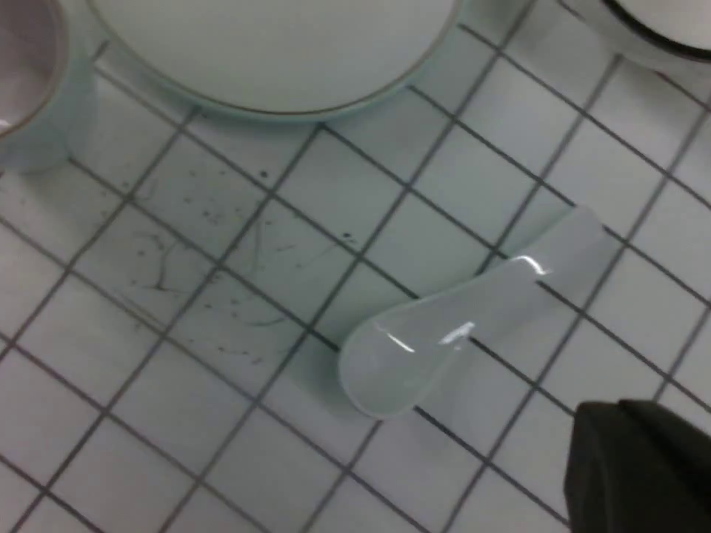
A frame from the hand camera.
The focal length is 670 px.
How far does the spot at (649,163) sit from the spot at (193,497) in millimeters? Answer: ~255 mm
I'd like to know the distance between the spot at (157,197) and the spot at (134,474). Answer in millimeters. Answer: ~117 mm
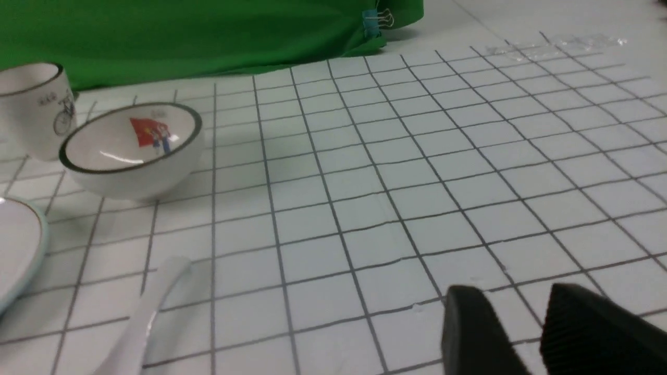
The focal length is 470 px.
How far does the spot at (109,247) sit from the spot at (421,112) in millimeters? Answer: ~318 mm
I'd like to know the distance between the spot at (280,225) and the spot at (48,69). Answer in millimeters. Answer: ~291 mm
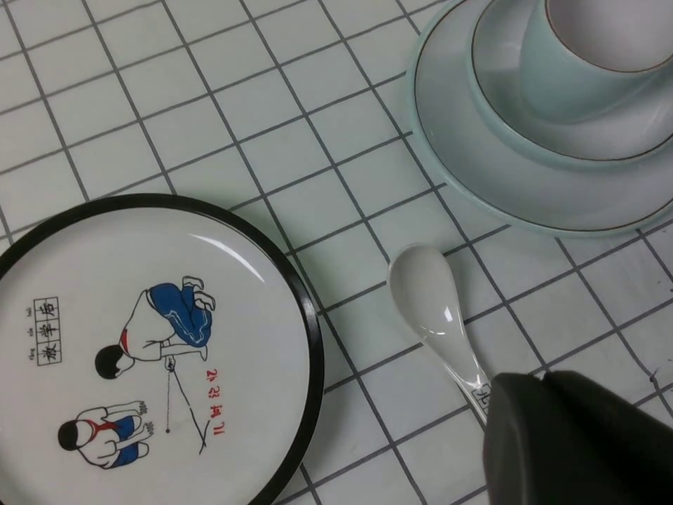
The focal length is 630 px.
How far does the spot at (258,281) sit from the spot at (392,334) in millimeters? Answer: ~80 mm
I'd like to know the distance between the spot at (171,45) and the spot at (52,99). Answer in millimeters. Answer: ~82 mm
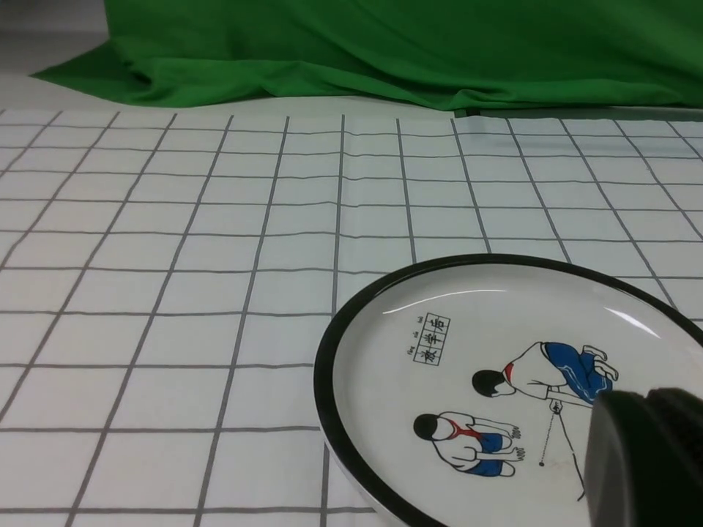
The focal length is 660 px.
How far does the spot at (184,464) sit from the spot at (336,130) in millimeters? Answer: ~342 mm
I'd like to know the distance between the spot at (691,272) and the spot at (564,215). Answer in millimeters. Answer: ~89 mm
